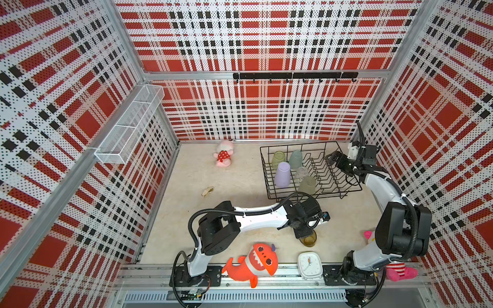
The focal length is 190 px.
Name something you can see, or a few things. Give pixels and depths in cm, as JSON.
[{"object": "pink plush toy polka dress", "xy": [224, 148], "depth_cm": 110.7}, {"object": "red shark plush toy", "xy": [263, 258], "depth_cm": 71.1}, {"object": "aluminium base rail", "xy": [136, 285], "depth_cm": 73.0}, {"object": "white wire mesh shelf", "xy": [128, 130], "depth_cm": 75.5}, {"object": "white kitchen scale", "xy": [310, 263], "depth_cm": 75.3}]
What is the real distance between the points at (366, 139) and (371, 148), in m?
0.53
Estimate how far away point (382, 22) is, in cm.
76.3
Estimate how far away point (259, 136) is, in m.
1.28
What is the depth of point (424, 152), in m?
0.75
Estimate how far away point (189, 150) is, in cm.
120.3
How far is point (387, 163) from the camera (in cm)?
96.3
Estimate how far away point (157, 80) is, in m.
0.95
